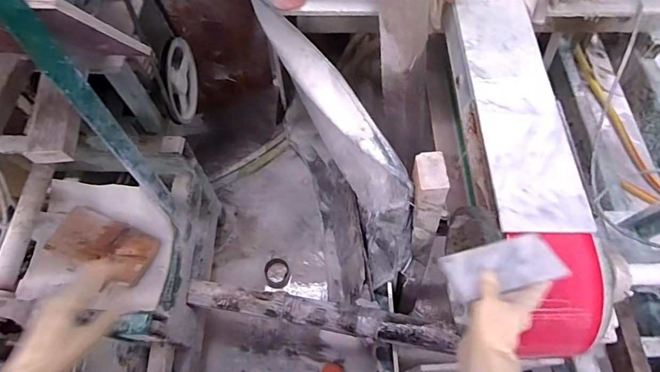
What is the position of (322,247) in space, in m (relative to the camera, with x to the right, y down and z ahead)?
(-0.025, 0.208, 1.385)

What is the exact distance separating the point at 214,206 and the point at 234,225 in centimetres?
17.2

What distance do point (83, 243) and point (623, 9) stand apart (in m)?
1.359

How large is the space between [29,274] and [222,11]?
2.881ft

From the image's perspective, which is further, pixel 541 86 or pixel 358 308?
pixel 358 308

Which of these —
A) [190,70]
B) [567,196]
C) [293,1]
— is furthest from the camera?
[190,70]

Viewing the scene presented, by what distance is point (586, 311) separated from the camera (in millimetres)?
629

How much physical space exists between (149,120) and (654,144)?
4.340ft

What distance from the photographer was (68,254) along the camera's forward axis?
91.2 centimetres

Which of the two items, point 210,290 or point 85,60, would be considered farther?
point 210,290

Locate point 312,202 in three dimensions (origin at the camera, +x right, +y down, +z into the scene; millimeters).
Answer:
(-64, 58, 1457)

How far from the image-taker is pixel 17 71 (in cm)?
75.2

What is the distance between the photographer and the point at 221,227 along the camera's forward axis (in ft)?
4.587

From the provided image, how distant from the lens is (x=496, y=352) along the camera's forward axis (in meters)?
0.429

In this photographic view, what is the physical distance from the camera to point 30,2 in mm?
489

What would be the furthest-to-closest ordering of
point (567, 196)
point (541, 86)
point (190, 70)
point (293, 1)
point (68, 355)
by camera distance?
point (190, 70) → point (293, 1) → point (541, 86) → point (567, 196) → point (68, 355)

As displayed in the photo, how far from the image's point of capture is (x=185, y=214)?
1.022m

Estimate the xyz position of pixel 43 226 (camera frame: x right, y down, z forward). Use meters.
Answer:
(-0.654, 0.092, 0.927)

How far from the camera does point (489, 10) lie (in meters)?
0.848

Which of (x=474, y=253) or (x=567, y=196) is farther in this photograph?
(x=567, y=196)

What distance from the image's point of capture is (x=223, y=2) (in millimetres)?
1226

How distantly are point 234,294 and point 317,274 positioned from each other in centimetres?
38.1

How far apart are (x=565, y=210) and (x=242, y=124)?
1329 mm
